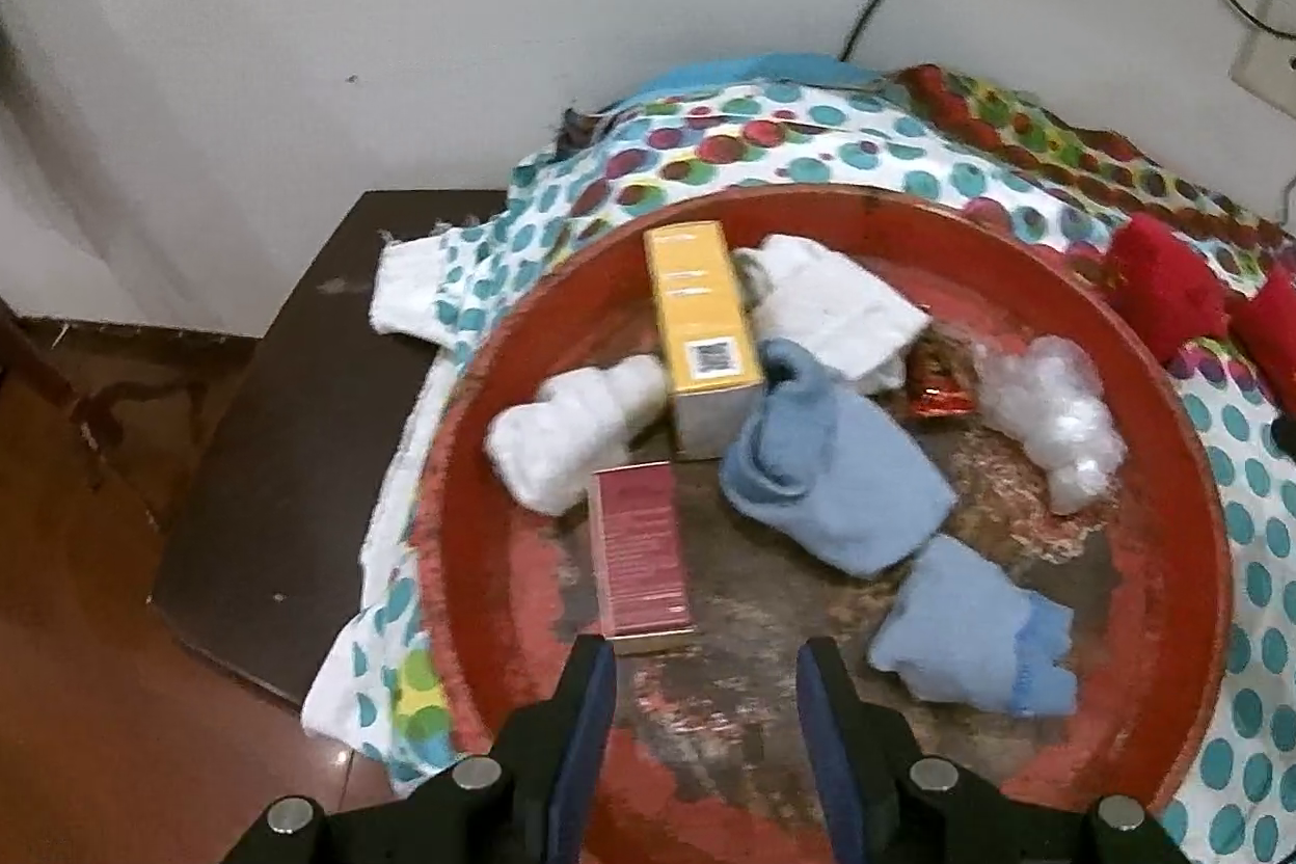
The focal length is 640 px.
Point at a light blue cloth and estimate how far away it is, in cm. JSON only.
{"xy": [820, 464], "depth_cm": 21.0}
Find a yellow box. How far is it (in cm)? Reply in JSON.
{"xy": [711, 357], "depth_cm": 22.2}
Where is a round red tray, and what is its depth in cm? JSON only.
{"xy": [705, 835], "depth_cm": 19.6}
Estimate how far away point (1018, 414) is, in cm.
24.3
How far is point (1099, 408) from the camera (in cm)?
22.7
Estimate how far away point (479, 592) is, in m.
0.224
